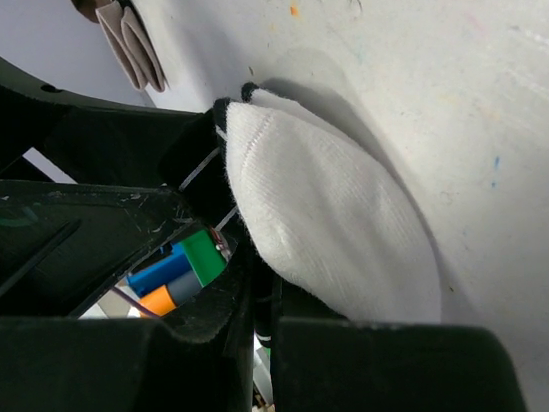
**Measure the straight-line distance from the spot at pixel 6,390 to the table at pixel 436,59. Measure in inches.**
2.3 inches.

**What distance separates the striped sock at pixel 326,230 from the camera, in inches?**
3.2 inches.

**Please compare the brown sock at pixel 116,29 and the table at pixel 436,59 and say which is nearer to the camera.**
The table.

**Tell me how far into the scene the spot at pixel 323,76 sits, measured from the camera. Measure in inches.**
3.2 inches.

**Between the spot at pixel 216,8 and the spot at pixel 6,390, which is at greater depth?**
The spot at pixel 216,8.

**What distance separates the spot at pixel 74,100 from the camera, in inches?**
6.9 inches.

**which one closer to camera, the spot at pixel 197,330 or the spot at pixel 41,118?**
The spot at pixel 197,330.

**In this picture, how far from the camera is the spot at pixel 445,300, in inches?**
3.3 inches.

